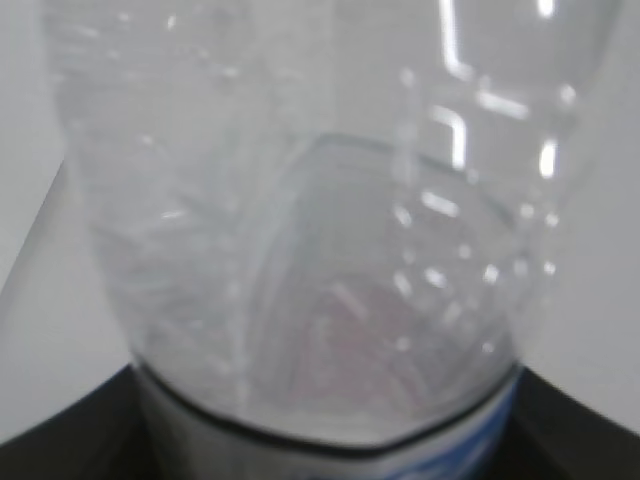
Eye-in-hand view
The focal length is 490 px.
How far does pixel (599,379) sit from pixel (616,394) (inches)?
0.3 in

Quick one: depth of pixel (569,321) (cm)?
19.1 cm

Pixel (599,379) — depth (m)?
0.177 m

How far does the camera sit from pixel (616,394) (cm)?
17.2 cm

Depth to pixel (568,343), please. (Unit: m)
0.187 m

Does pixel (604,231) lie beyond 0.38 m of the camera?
no

